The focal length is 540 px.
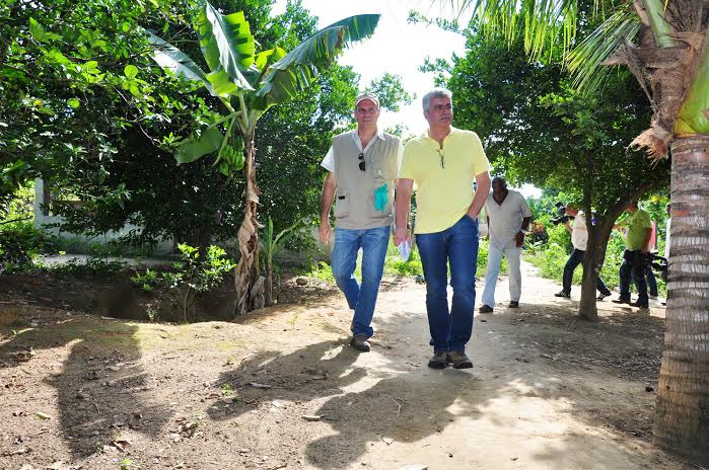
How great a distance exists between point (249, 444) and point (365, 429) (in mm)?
648

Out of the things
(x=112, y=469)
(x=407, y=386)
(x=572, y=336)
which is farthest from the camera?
(x=572, y=336)

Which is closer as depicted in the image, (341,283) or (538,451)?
(538,451)

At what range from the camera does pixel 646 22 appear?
11.2 ft

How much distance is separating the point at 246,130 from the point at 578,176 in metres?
5.14

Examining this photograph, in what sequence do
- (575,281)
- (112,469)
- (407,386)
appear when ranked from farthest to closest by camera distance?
(575,281)
(407,386)
(112,469)

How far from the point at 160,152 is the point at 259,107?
3.11 meters

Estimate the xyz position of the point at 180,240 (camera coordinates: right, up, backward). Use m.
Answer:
(-3.10, -0.10, -9.66)

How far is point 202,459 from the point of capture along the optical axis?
108 inches

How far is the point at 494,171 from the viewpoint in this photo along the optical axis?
913cm

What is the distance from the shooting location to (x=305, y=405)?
3408mm

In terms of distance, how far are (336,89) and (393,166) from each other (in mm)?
4978

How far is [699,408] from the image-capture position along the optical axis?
3.06m

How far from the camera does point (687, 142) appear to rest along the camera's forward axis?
10.5 ft

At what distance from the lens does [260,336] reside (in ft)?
16.2

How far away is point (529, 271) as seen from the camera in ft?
51.5

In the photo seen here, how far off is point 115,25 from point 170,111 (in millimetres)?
844

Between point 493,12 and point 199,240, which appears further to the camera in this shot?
point 199,240

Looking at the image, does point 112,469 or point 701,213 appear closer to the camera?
point 112,469

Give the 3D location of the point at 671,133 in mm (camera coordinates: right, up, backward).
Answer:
(1895, 608, -3248)

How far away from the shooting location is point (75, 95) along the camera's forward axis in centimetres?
462

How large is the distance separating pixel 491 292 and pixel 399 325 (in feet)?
6.19

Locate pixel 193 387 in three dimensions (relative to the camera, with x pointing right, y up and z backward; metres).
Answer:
(-1.08, -1.02, -3.65)
